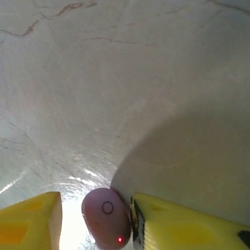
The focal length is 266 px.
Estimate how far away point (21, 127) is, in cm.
13.3
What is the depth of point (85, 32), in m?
0.076
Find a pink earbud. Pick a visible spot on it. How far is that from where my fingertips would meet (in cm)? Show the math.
Where the fingertips would meet: at (96, 205), depth ≈ 9.3 cm
Pink earbud: at (107, 218), depth ≈ 9.1 cm
Ahead = object depth − fingertip depth = 9.1 − 9.3 = -0.2 cm
Right of the fingertips ≈ 0.4 cm
Down from the fingertips ≈ 0.4 cm
Distance = √(ahead² + right² + down²) = √((-0.2)² + 0.4² + 0.4²) = 0.6 cm
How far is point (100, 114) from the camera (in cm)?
8.6
